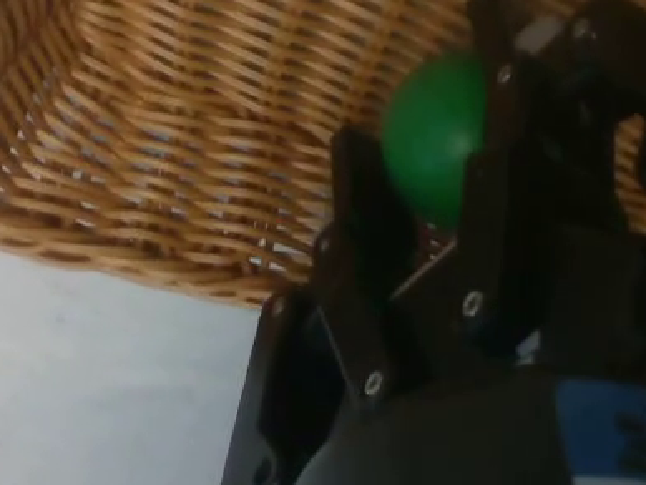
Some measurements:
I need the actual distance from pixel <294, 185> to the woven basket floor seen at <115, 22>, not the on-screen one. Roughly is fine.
~70mm
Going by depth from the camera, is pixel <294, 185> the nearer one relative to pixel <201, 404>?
Yes
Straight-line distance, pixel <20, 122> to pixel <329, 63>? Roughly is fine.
Roughly 88mm.
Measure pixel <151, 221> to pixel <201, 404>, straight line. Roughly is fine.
Looks like 148mm.
